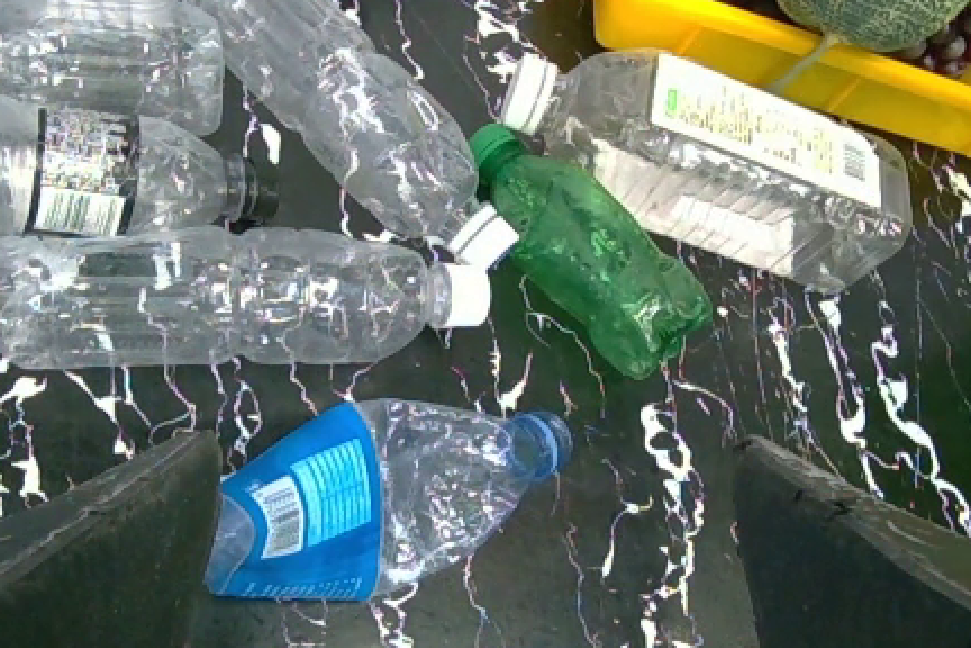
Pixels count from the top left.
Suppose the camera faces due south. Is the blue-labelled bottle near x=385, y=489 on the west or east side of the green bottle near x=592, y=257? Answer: east
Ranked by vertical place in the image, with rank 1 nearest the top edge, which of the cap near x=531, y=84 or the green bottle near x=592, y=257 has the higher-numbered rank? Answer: the green bottle
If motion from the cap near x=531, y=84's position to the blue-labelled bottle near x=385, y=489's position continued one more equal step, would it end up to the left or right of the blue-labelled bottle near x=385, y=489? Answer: left
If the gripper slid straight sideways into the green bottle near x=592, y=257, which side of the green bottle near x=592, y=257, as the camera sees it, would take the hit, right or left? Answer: left
